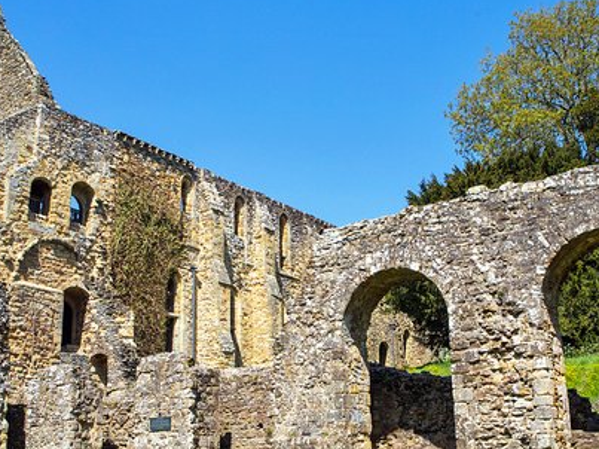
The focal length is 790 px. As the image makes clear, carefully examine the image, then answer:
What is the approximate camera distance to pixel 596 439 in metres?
13.0

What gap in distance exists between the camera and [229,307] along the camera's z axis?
32.8m

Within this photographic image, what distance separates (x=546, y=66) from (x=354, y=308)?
24062 millimetres

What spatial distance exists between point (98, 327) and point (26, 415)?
7.89 m

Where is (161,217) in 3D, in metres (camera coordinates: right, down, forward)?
(-5.37, -0.25, 30.89)

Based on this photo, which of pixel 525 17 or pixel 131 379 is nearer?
pixel 131 379

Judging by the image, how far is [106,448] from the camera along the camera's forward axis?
58.5 ft

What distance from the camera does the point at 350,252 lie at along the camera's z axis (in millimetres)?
15976

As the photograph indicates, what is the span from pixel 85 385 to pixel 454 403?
807cm

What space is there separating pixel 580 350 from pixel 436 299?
575 cm

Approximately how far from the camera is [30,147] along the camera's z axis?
1074 inches

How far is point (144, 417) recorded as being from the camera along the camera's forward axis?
1664 cm

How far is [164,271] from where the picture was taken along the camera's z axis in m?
30.2

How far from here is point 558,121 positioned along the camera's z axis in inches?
1379

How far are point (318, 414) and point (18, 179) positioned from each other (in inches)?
601

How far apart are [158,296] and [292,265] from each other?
941 cm

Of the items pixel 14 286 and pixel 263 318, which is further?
pixel 263 318

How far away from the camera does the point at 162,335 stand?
29.5 m

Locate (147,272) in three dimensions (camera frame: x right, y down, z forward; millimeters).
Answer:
(-5648, 1817, 29572)

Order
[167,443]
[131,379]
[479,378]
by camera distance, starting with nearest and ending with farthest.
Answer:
[479,378]
[167,443]
[131,379]

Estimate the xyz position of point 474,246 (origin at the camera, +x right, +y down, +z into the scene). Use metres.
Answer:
(3.23, 0.40, 14.34)

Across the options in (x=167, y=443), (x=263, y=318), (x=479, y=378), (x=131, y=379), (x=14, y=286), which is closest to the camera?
(x=479, y=378)

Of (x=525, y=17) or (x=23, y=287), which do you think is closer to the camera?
(x=23, y=287)
